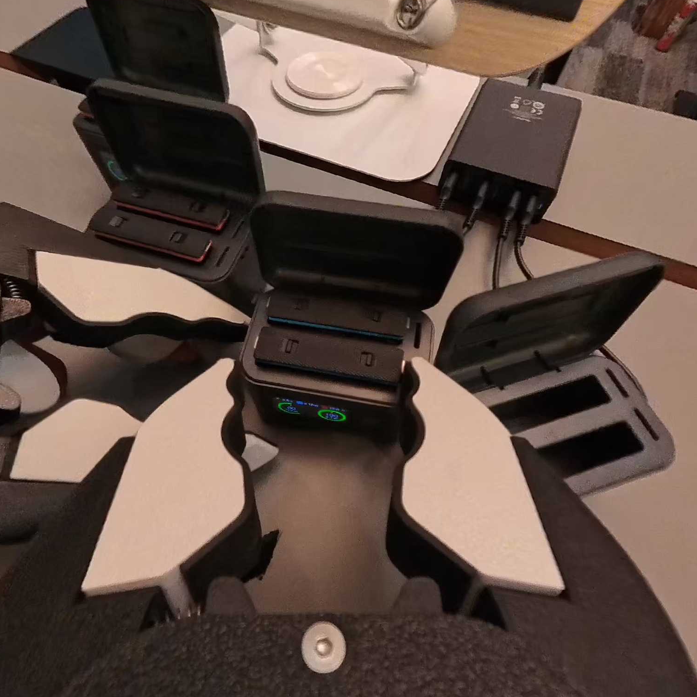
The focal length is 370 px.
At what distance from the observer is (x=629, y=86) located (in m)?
1.735

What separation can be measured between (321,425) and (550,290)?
0.102 metres

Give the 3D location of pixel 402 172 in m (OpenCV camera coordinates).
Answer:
(0.036, -0.120, 0.279)

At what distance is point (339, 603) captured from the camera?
0.478 ft

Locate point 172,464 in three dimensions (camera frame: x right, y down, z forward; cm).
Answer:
(-3.9, 2.6, 7.8)

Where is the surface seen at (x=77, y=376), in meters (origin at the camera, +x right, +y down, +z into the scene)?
(-0.146, 0.016, 0.189)

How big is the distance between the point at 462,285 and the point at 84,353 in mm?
221

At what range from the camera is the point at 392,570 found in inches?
6.05

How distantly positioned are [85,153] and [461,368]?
309 mm

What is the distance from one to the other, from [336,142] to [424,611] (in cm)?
30.4

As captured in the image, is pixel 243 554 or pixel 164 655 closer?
pixel 164 655

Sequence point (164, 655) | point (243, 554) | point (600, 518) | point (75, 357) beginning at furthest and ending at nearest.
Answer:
point (75, 357) > point (600, 518) > point (243, 554) > point (164, 655)

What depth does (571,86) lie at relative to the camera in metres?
1.712

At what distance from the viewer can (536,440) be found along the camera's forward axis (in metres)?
0.137

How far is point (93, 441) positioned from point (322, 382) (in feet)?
0.257

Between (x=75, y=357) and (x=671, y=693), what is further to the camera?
(x=75, y=357)

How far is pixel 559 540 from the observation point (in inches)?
2.63

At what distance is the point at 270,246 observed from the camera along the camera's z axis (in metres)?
0.146

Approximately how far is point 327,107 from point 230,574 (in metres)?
0.325

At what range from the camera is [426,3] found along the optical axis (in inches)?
6.38

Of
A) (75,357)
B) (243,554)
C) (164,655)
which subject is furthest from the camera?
(75,357)

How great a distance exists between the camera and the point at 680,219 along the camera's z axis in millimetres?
275

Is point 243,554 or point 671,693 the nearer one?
point 671,693
